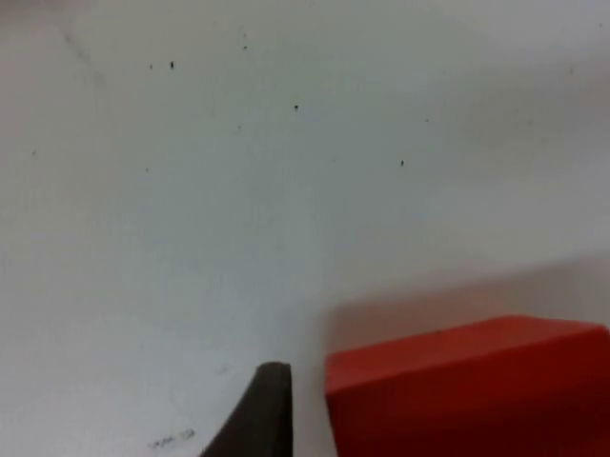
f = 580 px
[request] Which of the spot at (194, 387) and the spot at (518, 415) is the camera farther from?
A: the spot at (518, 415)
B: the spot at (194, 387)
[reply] B
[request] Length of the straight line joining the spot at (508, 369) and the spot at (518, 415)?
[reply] 0.8 centimetres
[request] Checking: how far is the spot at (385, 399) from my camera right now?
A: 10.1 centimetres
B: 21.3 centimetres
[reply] A
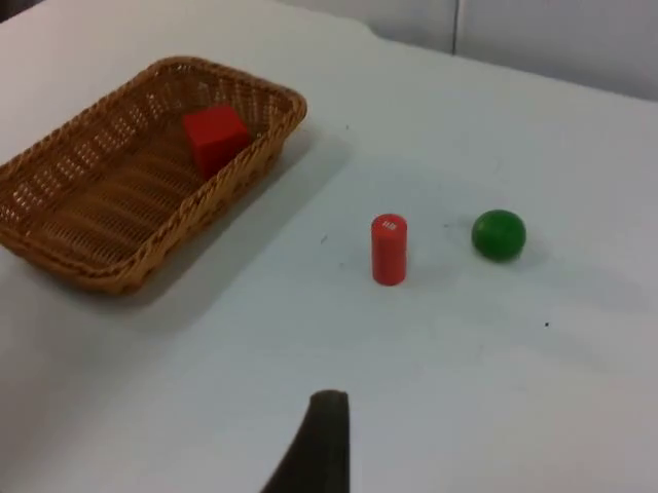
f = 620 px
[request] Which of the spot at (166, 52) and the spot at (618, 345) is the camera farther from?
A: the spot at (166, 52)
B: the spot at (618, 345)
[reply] A
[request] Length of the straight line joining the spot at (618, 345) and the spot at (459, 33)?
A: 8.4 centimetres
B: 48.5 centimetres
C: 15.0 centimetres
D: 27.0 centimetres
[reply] B
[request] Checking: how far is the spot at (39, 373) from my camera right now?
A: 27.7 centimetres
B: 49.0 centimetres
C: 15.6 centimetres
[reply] B
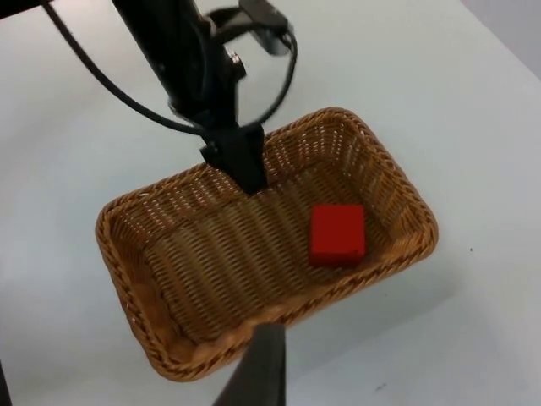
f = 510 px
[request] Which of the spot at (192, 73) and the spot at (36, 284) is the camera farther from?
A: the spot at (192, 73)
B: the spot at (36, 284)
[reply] B
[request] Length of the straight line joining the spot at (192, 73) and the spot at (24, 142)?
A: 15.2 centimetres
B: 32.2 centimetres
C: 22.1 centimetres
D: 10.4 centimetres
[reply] B
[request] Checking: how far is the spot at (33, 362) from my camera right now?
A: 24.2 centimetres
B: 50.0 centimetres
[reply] B
